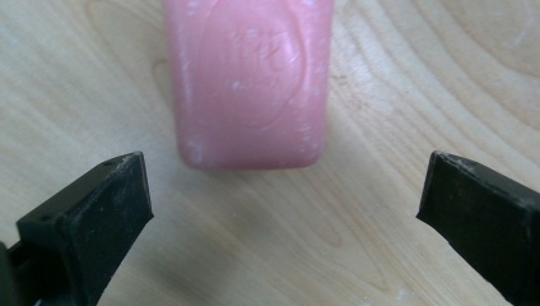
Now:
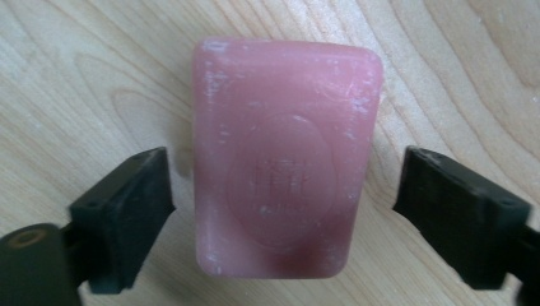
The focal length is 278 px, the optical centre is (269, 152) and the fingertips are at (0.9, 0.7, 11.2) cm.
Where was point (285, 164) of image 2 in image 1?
[252, 36]
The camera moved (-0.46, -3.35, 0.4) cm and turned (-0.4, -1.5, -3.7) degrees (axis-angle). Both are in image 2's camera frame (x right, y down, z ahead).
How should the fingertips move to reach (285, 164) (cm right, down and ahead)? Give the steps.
Match in image 1: (252, 36)
Lens distortion: small
Corrected for the turn = (252, 36) rotated by (0.4, 1.5, 3.7) degrees = (267, 33)
Parallax in y = 33 - 164 = -131 px
Pixels from centre = 33 - 152 = -119 px
Depth = (focal length * move down - pixels from centre * move ahead) / parallax = (278 * (-3.35) - (-119) * 0.4) / (-131) = (-931.3 - (-47.6)) / (-131) = -883.7 / (-131) = 6.7 cm
Right of the camera = (x - centre x) * depth / focal length = (285 - 269) * 6.7 / 278 = 0.4 cm
Down from the camera = (y - centre y) * depth / focal length = (164 - 152) * 6.7 / 278 = 0.3 cm
Offset = (right, down, depth) - fingertips = (0.4, 0.3, 6.7) - (0.9, 0.7, 11.2) = (-0.5, -0.4, -4.5) cm
Between the fingers? maybe
